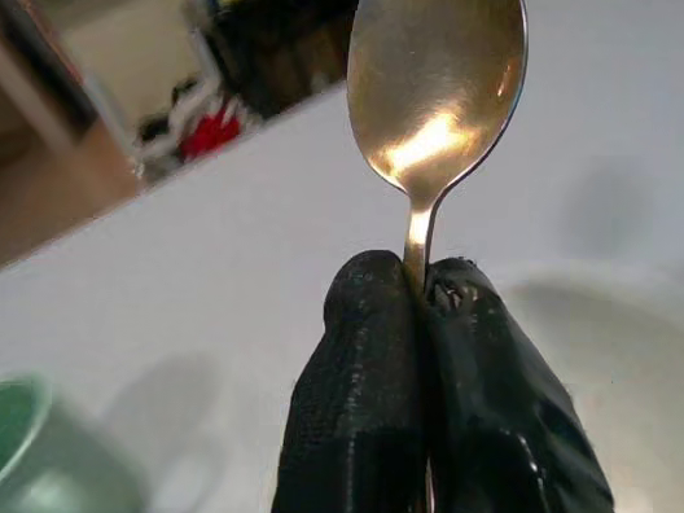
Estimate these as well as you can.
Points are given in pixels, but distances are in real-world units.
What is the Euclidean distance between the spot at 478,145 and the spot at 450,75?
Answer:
16 mm
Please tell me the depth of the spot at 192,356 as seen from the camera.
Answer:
347 mm
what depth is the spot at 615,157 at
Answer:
329 mm
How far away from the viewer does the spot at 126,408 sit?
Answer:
334 mm
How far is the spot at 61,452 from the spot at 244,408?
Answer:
90 mm
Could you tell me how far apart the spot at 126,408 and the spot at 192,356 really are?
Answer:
48 mm
